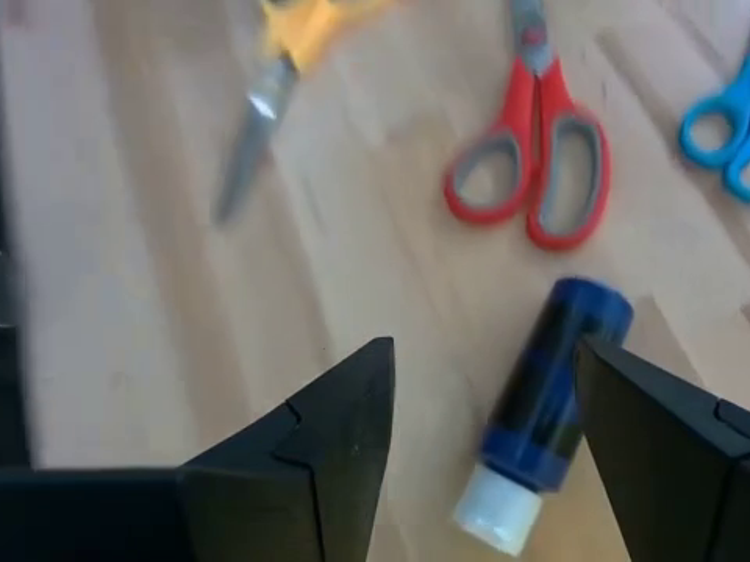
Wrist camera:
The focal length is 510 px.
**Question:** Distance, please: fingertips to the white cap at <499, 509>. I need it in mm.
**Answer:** Approximately 86 mm.

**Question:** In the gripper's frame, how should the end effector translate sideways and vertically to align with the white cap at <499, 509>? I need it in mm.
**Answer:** 7 mm right, 78 mm down.

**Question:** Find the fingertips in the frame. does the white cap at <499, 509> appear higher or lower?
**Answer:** Lower.

